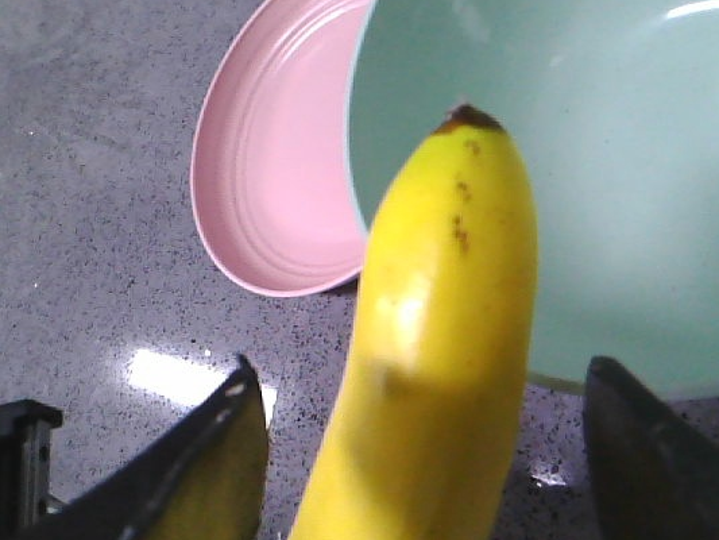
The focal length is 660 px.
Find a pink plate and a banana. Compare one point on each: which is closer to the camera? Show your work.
Pink plate: pixel (278, 224), depth ≈ 38.6 cm
Banana: pixel (416, 452), depth ≈ 11.9 cm
Depths: 11.9 < 38.6
Answer: banana
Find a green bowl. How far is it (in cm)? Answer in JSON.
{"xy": [656, 61], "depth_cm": 27.1}
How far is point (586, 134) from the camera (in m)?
0.279
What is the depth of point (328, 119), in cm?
38.7
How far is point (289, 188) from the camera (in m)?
0.392
